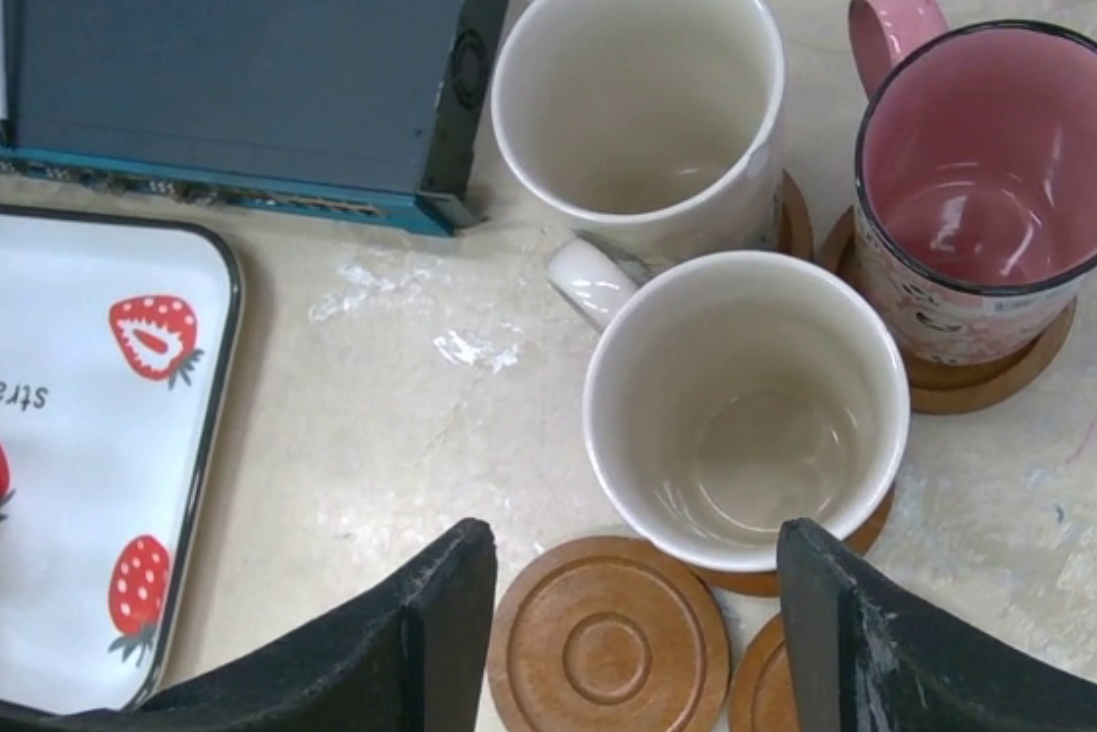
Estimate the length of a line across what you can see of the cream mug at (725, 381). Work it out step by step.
True size ≈ 9.1 cm
Endpoints: (714, 569), (734, 252)
Apparent size = √((734 − 714)² + (569 − 252)²) = 318 px
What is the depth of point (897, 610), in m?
0.100
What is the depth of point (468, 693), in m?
0.127
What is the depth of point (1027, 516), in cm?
35.9
